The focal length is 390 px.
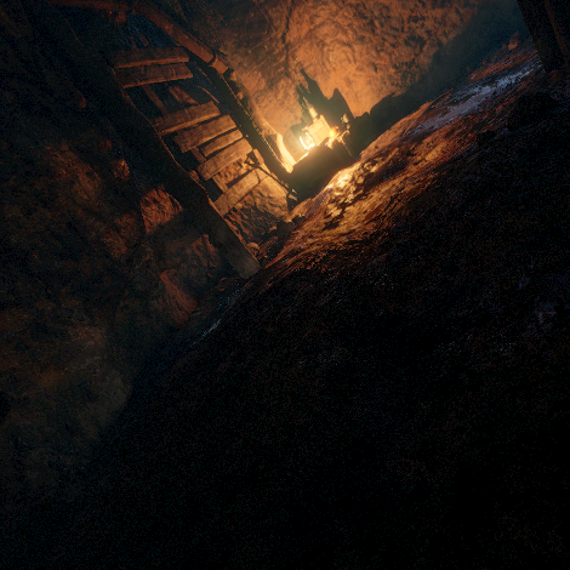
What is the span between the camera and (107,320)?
4.66 metres

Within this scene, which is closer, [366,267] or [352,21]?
[366,267]

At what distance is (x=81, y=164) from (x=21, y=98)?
0.82m

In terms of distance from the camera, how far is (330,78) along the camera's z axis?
28.3 feet

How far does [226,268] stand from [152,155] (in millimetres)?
2115

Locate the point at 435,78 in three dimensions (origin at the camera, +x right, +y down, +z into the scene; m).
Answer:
(3.01, -4.08, 7.96)

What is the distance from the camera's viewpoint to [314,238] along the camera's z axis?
4.88 metres

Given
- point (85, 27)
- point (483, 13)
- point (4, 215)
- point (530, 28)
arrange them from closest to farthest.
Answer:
point (530, 28), point (4, 215), point (85, 27), point (483, 13)

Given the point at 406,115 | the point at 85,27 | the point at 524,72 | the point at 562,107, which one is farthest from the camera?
the point at 406,115

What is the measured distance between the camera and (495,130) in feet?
11.1

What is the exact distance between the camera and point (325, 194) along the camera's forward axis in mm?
6132

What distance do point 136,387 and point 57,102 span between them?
341 centimetres

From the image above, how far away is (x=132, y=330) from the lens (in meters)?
4.85

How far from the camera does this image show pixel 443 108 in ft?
18.1

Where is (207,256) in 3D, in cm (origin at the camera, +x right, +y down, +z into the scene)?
(-123, -44, 630)

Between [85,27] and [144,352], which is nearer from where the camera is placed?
[144,352]

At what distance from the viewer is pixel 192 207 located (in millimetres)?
5154

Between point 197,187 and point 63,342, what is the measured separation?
2.42 m

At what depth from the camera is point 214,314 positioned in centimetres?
501

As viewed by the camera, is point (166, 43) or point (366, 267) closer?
point (366, 267)

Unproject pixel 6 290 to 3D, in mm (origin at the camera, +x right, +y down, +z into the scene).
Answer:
(-2651, 64, 3767)

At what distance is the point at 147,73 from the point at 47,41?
4.82 ft

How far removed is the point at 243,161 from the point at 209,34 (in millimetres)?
2312
